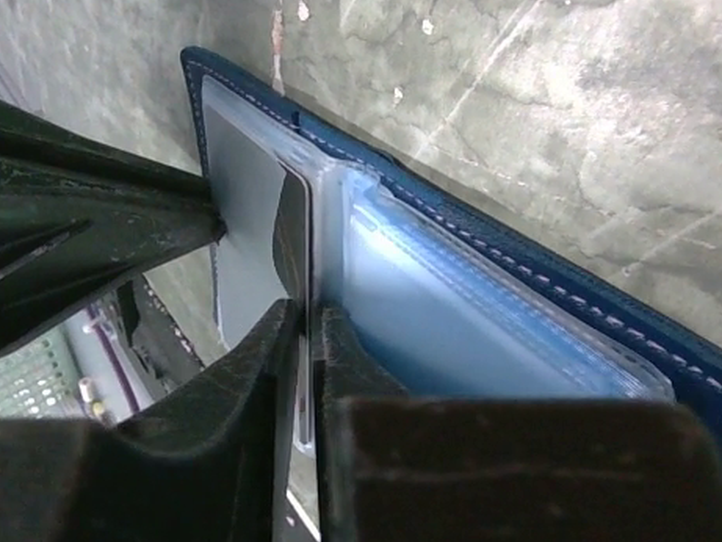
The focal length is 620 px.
Please estimate how far the point at (x=108, y=82) lies from the point at (x=437, y=10).
A) 19.5 centimeters B) 11.2 centimeters C) 33.9 centimeters
A)
Given 12 centimeters, is the point at (x=437, y=10) nearer the camera than that?
A) Yes B) No
A)
I'm trying to tell which is farther from the camera, the point at (x=295, y=25) or the point at (x=216, y=243).
A) the point at (x=216, y=243) B) the point at (x=295, y=25)
A)
Give the depth of the point at (x=304, y=215) relative to the camera.
A) 29.9 centimeters B) 14.4 centimeters C) 6.9 centimeters D) 3.3 centimeters
B)
